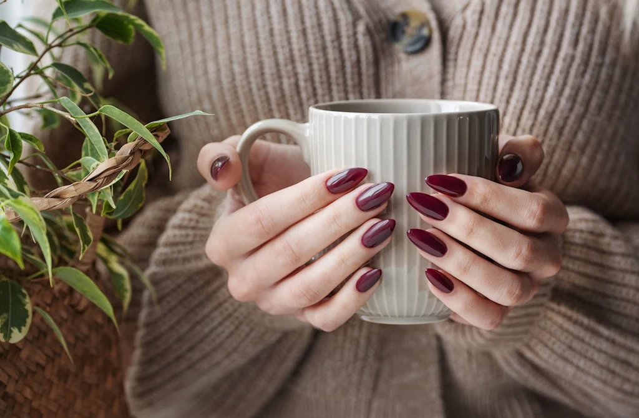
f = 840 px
In this picture, how far from the camera is the white ceramic mug at x=396, y=162? No need to be exact. Roughly 37 cm
Distance of the surface at x=448, y=212 from camera < 60 cm? Write 1 for yes and 0 for no. 1
Range to the surface at x=445, y=172? No need to be exact. Roughly 38 cm
Report the depth value at the surface at x=607, y=31. No need to be exact. Roughly 56 cm
How far from the camera would you say the surface at x=560, y=306 is? No need to be exact. Roughly 53 cm
